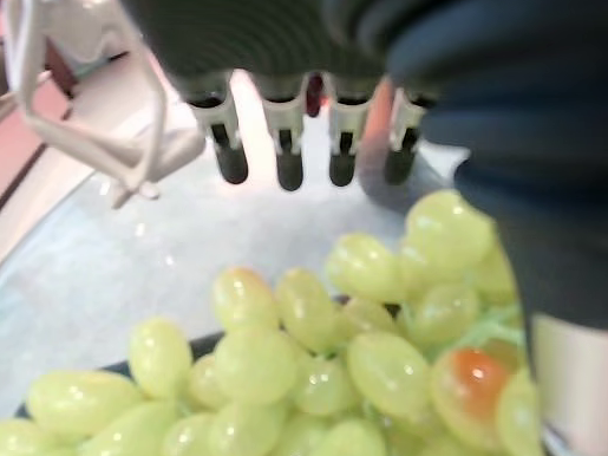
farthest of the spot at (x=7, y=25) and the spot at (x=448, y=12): the spot at (x=7, y=25)
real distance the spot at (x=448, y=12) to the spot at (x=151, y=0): 4.8 cm
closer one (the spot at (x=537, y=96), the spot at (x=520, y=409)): the spot at (x=537, y=96)
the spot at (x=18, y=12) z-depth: 27.4 cm
